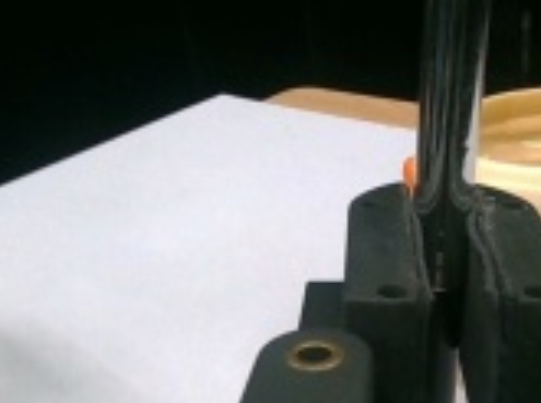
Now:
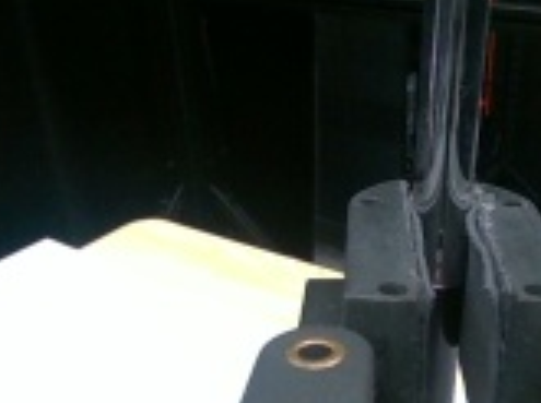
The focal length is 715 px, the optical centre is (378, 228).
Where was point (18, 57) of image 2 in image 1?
out of view
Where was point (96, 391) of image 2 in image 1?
[280, 171]
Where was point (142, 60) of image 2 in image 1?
[275, 2]
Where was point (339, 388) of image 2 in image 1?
on the gripper
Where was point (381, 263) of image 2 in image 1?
on the gripper
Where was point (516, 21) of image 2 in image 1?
out of view
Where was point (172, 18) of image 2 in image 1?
out of view
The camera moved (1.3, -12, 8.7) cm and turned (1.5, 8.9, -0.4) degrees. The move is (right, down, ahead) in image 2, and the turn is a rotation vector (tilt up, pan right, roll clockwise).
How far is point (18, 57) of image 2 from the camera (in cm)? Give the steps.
Same point in image 1: out of view, so can't triangulate
Depth ≈ 124.0 cm
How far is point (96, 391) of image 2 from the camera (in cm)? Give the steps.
Same point in image 1: (280, 171)
Lens distortion: small
With the camera's turn undone = (280, 171) rotated by (-1.5, -8.9, 0.4) degrees = (164, 187)
Shift in y = 187 - 391 = -204 px
Pixels from centre = 187 - 228 = -41 px
Depth = (focal length · move down - pixels from centre · move ahead) / shift = (715 · (-12) - (-41) · 8.7) / (-204) = (-8580 - (-356.7)) / (-204) = -8223.3 / (-204) = 40.3 cm
